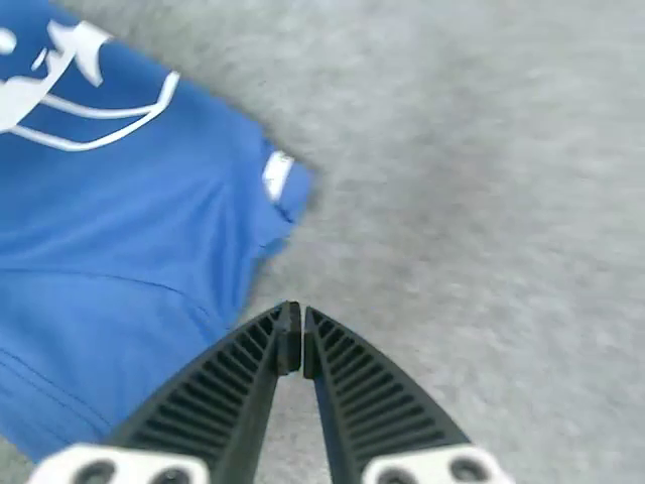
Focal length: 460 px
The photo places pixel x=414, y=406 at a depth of 3.6 inches.
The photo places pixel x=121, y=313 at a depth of 10.4 inches.
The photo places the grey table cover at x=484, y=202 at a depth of 13.1 inches.
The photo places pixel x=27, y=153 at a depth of 9.7 inches.
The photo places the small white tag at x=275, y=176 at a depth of 10.9 inches.
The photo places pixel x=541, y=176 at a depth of 13.6 inches.
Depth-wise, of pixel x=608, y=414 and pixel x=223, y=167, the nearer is pixel x=223, y=167.
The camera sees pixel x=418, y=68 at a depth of 12.2 inches.
